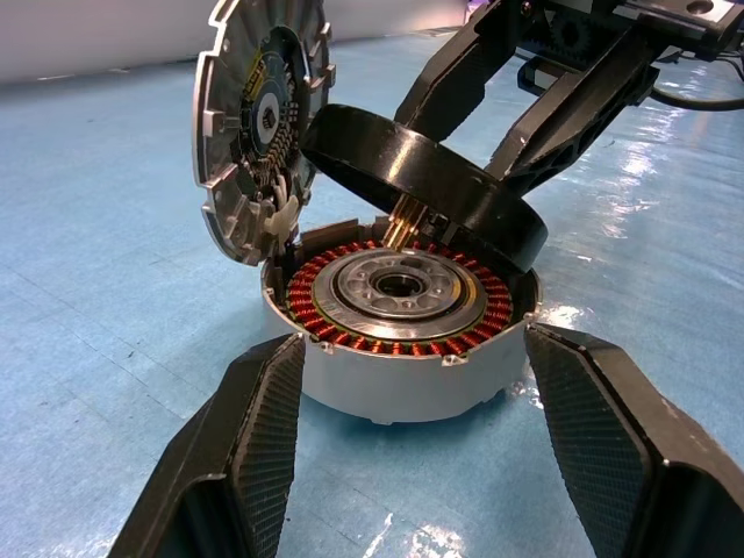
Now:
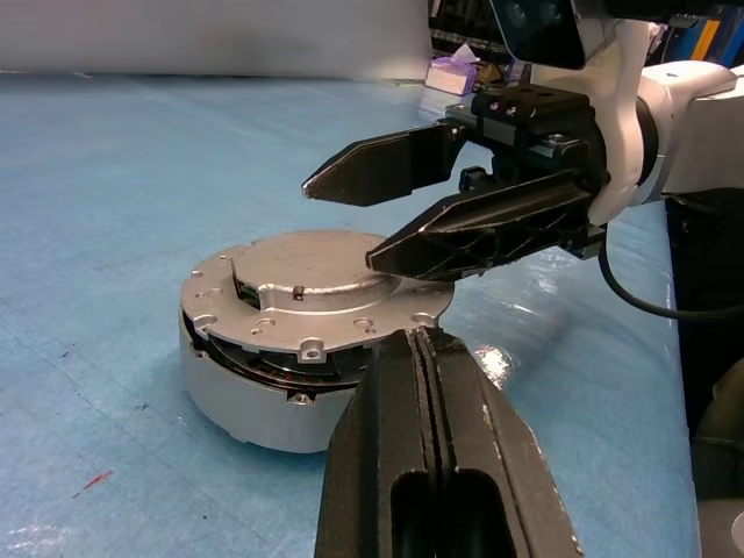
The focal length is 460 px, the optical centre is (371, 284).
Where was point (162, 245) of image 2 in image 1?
hidden
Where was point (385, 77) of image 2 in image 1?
[419, 28]
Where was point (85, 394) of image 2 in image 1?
[154, 395]
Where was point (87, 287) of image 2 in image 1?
[145, 283]
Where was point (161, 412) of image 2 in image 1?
hidden
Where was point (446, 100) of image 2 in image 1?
hidden
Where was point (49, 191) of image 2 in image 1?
[100, 190]
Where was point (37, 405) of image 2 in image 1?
[110, 409]
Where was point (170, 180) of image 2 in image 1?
hidden
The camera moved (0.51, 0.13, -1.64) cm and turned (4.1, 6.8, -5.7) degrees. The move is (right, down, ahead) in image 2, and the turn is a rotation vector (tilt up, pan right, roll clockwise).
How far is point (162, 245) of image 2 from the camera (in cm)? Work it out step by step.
Same point in image 1: hidden, so can't triangulate
Depth ≈ 24.1 cm
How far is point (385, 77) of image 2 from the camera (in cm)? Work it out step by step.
Same point in image 1: (419, 28)
Lens distortion: small
With the camera's turn undone = (419, 28) rotated by (-4.1, -6.8, 5.7) degrees = (386, 74)
Parallax in y = 74 - 77 = -3 px, too small to triangulate
Depth ≈ 89.4 cm
